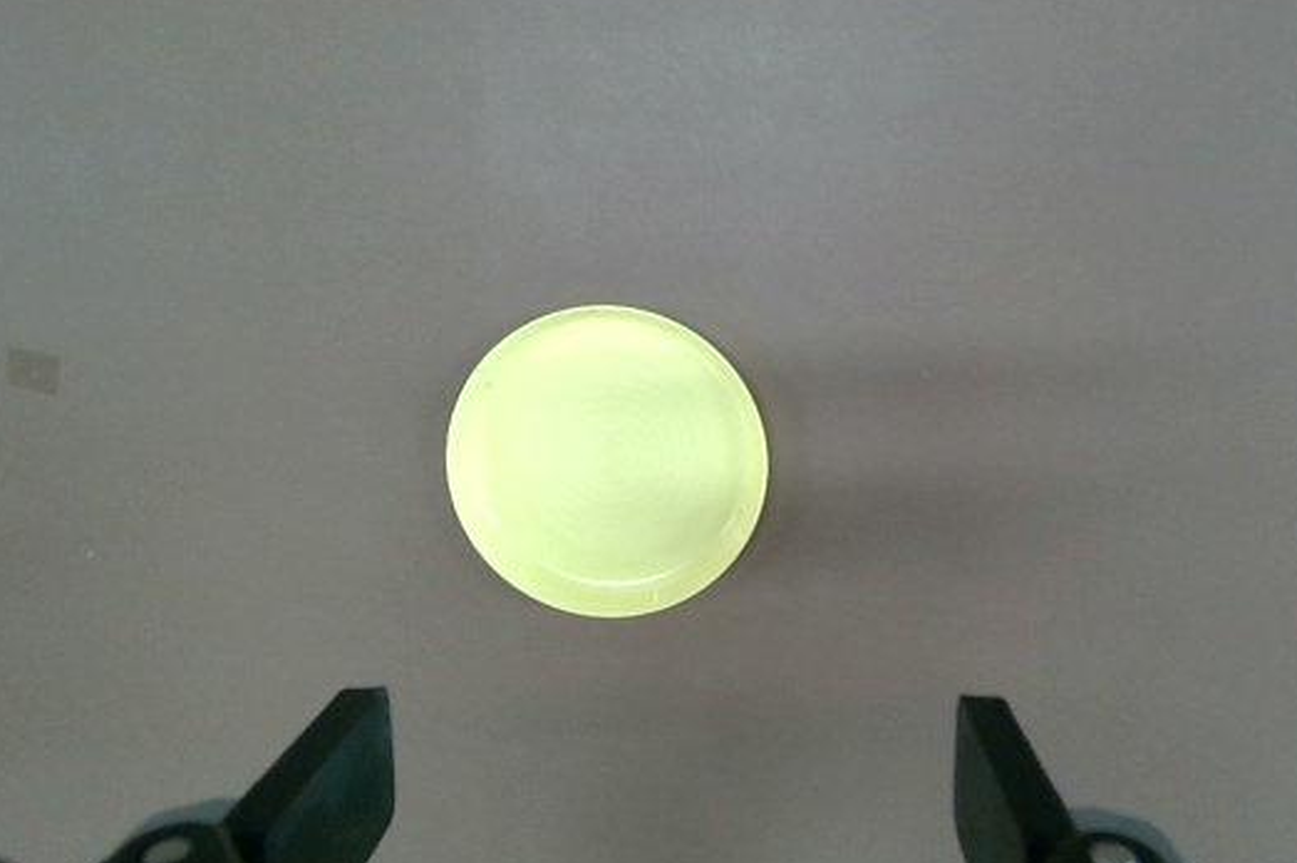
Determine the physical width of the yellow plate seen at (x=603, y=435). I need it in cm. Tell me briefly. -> Roughly 18.5 centimeters.
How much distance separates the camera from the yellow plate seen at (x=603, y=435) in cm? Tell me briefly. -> Roughly 56.5 centimeters.
